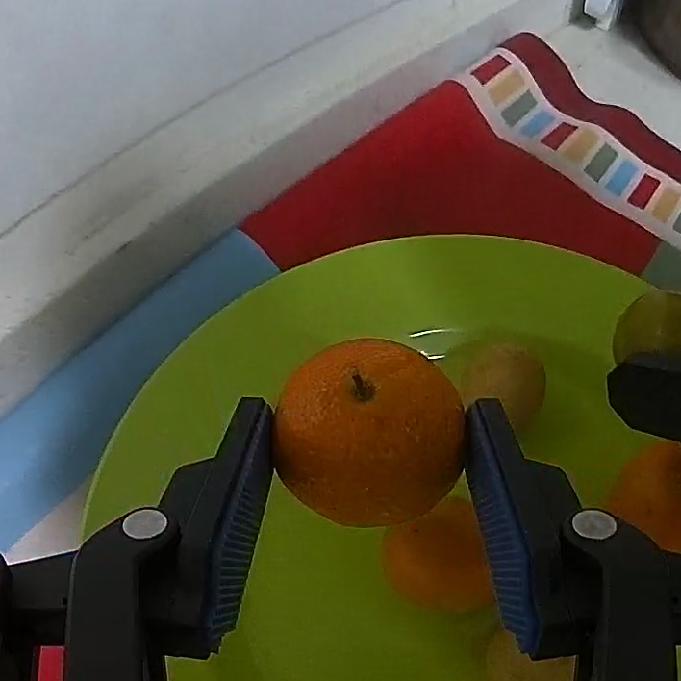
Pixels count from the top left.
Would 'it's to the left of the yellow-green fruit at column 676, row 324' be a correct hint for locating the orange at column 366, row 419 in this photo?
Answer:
yes
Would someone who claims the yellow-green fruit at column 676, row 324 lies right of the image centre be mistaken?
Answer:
no
